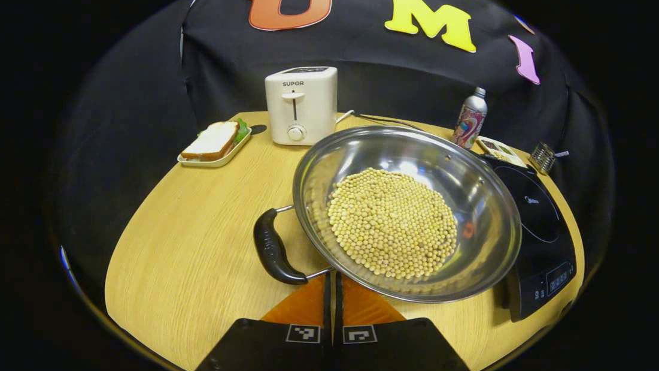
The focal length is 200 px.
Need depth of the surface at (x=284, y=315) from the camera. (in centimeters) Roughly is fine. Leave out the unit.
8

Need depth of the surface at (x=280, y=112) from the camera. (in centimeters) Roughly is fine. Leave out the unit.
29

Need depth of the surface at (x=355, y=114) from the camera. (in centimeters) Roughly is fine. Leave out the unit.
48

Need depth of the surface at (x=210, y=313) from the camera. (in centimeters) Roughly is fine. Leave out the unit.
12

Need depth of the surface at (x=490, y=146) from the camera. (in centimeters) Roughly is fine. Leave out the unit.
38

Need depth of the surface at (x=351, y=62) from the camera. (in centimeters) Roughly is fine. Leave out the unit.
48

